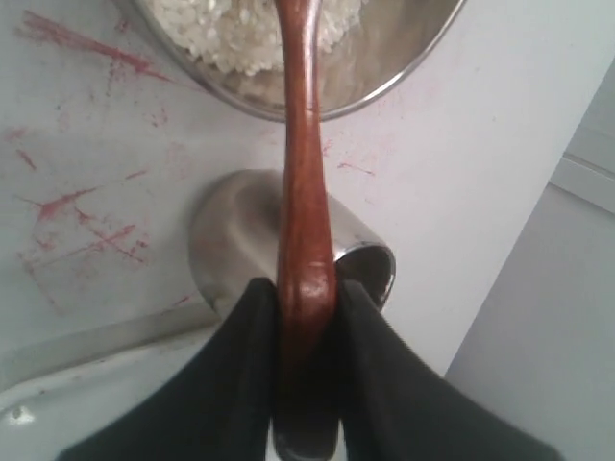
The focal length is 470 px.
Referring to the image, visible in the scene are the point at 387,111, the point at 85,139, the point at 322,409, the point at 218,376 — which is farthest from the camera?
the point at 387,111

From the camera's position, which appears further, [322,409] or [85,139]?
[85,139]

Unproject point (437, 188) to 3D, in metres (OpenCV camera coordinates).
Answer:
(0.107, -0.017, 0.389)

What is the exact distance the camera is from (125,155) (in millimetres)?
193

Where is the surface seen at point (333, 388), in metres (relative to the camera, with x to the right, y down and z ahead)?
(0.006, 0.040, 0.106)

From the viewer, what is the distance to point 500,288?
1011 mm

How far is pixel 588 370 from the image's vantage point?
0.90 m

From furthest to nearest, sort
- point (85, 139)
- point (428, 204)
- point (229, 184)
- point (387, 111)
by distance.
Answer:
point (428, 204) > point (387, 111) > point (229, 184) > point (85, 139)

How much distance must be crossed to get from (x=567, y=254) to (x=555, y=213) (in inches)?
3.19

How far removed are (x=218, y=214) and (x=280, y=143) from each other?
57 millimetres

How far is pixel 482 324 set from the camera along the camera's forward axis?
3.427 feet

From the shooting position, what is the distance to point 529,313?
97.2cm

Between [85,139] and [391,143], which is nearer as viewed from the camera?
[85,139]

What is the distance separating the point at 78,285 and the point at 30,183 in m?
0.05

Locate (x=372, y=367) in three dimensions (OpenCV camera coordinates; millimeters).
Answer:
(11, 27, 80)

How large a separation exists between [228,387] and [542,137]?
50.3 cm

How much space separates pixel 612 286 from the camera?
86.1 cm

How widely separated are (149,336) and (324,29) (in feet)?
0.57

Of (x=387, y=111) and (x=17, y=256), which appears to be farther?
(x=387, y=111)

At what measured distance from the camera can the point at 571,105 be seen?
1.670 ft

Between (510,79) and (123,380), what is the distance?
35.8cm

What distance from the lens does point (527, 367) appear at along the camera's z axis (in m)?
0.98

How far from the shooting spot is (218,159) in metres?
0.23
